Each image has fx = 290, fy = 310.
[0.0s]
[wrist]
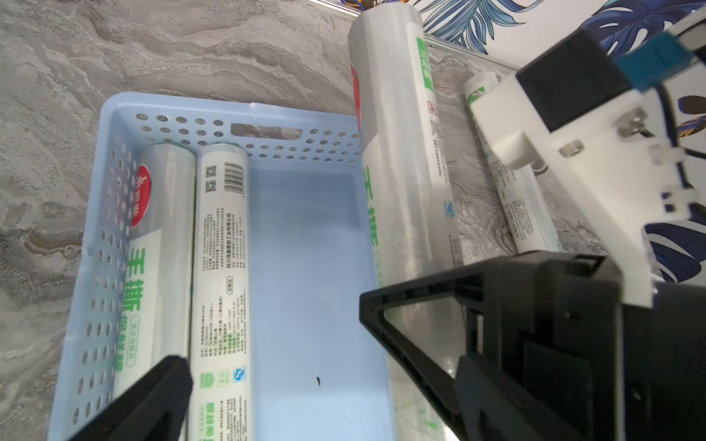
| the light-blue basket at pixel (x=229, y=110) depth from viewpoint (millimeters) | 234 |
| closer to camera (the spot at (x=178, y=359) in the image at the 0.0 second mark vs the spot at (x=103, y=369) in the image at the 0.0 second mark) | spot at (x=178, y=359) in the image at the 0.0 second mark |
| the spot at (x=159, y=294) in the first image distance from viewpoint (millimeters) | 204 |
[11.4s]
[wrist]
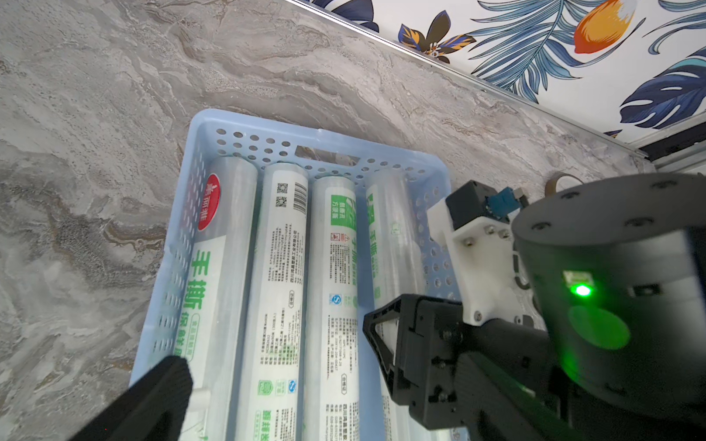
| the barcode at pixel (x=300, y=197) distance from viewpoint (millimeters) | 280 |
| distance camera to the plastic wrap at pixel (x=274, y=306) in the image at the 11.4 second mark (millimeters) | 238 |
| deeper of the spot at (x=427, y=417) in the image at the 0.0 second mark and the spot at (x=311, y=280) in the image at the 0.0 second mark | spot at (x=311, y=280) in the image at the 0.0 second mark |
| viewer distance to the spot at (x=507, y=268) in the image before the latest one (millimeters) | 111 |
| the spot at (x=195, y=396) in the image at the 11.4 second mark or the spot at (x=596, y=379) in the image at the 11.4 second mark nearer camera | spot at (x=596, y=379) in the image at the 11.4 second mark |
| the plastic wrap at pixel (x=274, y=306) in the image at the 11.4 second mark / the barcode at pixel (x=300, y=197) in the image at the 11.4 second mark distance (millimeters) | 98 |
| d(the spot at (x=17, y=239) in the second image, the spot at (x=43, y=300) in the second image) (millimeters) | 56 |
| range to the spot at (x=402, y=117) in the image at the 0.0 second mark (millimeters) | 173 |
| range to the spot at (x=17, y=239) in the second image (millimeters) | 220 |
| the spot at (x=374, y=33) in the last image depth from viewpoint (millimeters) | 480 |
